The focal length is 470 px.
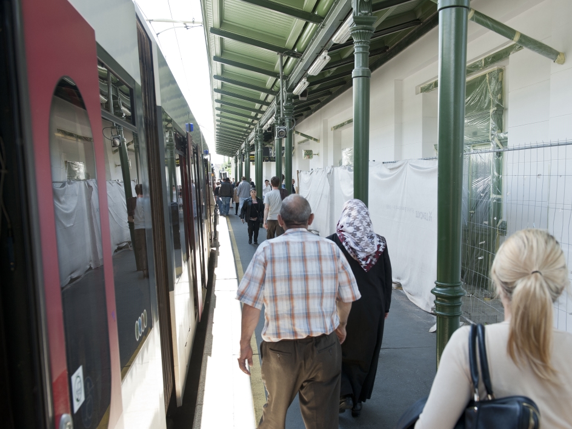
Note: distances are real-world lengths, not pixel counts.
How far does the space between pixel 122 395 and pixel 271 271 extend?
103 centimetres

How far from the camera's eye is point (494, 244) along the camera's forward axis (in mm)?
5435

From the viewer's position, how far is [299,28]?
9.47 metres

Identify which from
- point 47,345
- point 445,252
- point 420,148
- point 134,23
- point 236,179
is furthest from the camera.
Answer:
point 236,179

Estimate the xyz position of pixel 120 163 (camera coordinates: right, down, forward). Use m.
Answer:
(-0.75, -0.23, 2.14)

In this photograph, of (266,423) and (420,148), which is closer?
(266,423)

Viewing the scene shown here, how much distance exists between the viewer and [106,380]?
5.33 feet

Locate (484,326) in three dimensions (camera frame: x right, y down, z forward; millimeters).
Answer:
(619, 349, 1438)

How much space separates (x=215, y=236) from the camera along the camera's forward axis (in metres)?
14.5

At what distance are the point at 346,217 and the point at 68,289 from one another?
8.41ft

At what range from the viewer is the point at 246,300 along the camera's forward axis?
2593 millimetres

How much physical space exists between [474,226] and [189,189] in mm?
3438

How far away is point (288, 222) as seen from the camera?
2791 mm

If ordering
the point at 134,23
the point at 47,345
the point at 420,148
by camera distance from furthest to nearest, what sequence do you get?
the point at 420,148
the point at 134,23
the point at 47,345

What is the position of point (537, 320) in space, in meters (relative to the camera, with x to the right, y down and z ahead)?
(0.72, 0.31, 1.32)

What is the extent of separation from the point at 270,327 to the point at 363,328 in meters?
1.25

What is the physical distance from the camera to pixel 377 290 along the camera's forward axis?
3622 millimetres

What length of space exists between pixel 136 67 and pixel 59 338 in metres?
1.82

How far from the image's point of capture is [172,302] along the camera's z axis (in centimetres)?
336

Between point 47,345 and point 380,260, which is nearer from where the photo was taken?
point 47,345

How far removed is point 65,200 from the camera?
1368 mm

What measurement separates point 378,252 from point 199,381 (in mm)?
2230
